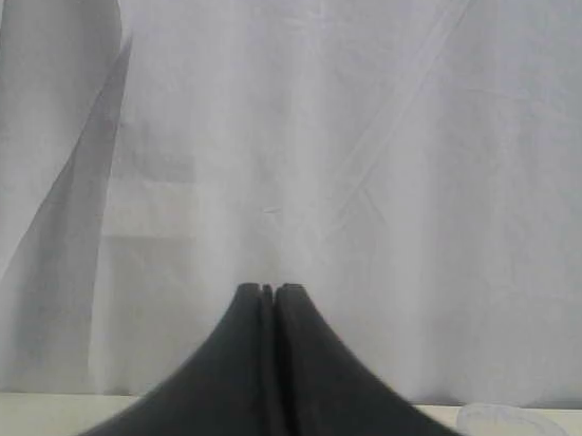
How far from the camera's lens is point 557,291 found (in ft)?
2.50

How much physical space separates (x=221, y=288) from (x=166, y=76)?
0.28 metres

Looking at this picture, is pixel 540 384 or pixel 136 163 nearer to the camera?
pixel 136 163

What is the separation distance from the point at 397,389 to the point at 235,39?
0.53 m

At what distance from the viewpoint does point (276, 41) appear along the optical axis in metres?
0.64

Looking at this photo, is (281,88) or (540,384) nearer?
(281,88)

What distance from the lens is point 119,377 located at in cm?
69.6

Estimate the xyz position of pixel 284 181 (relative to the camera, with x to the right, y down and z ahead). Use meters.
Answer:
(-0.008, -0.049, 0.682)

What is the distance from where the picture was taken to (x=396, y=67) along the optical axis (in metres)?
0.67

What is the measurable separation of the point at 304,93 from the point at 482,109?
24.0 centimetres

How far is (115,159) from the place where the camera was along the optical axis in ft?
2.09

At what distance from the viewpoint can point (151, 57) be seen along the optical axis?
615mm

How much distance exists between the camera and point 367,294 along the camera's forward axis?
2.382 ft

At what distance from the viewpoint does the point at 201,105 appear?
64.1 cm

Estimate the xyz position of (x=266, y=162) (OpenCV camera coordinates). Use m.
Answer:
(-0.032, -0.073, 0.673)

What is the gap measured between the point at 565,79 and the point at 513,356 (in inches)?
15.42

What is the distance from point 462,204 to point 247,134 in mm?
312

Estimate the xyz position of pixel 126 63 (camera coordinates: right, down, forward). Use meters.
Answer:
(-0.195, -0.183, 0.612)

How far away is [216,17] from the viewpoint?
620 mm

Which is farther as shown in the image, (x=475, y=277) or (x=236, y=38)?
(x=475, y=277)

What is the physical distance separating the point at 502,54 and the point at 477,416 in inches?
18.70
